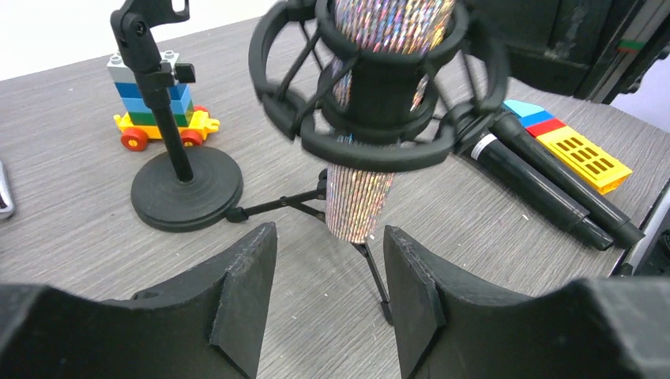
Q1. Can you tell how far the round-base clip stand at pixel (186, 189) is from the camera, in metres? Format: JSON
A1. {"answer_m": 0.350}

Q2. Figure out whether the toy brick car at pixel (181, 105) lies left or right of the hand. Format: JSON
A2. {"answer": "left"}

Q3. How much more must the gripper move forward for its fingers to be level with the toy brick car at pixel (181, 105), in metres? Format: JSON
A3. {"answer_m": 0.233}

